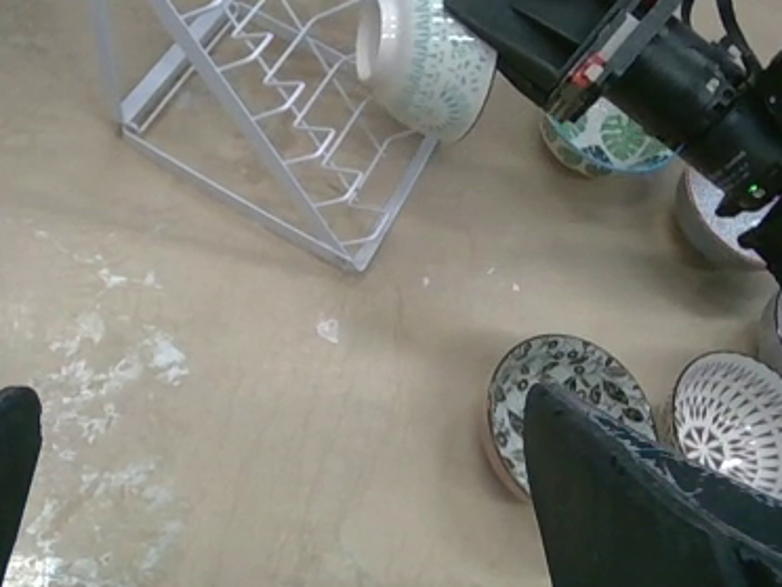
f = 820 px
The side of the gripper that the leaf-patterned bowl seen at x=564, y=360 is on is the right.
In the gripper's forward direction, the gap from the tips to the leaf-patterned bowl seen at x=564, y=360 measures 23.6 cm.
